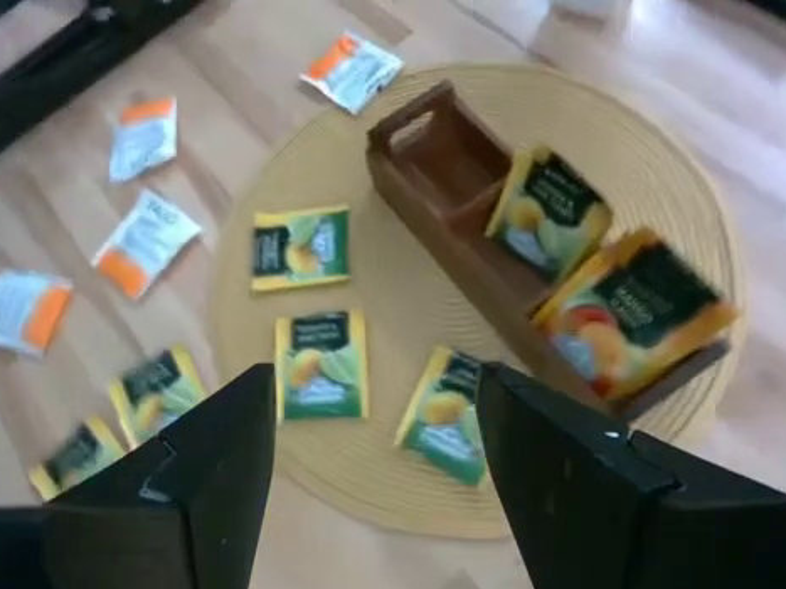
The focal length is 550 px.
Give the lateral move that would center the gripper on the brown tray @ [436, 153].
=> right: 67 mm
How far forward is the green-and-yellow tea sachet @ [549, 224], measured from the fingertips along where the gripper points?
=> 237 mm
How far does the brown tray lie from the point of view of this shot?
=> 421 mm
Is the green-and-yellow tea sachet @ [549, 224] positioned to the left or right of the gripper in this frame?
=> right
